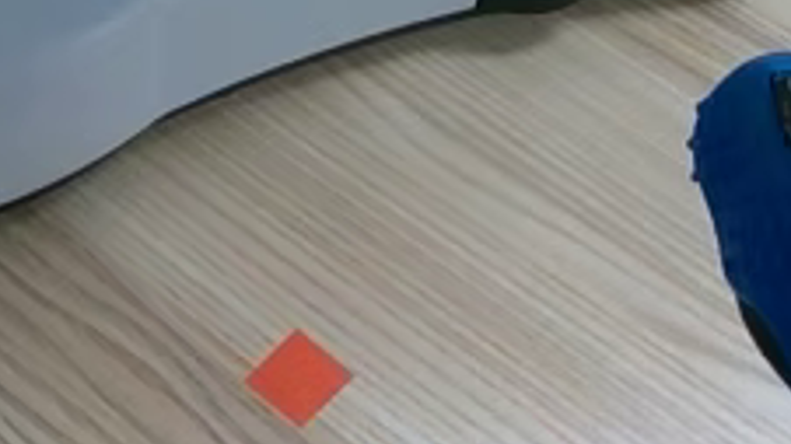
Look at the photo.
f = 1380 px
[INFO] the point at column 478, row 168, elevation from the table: 0.0 centimetres
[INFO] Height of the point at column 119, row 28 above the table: 5.8 centimetres
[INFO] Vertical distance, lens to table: 31.2 centimetres
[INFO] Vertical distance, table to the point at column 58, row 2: 6.3 centimetres
